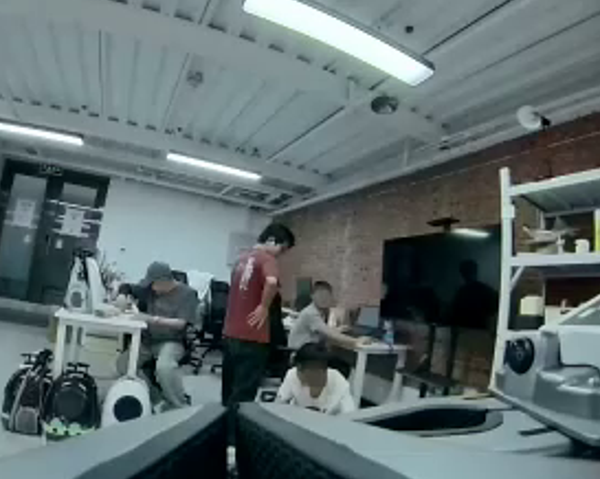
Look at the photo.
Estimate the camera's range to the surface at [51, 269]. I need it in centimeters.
371.6 centimeters
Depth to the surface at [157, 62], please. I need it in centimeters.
249.2 centimeters
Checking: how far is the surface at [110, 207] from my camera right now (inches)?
156.0 inches
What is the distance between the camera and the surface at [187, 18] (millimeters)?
1969 millimeters
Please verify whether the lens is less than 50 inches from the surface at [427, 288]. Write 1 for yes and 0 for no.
0
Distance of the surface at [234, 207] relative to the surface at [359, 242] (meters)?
1.809 meters
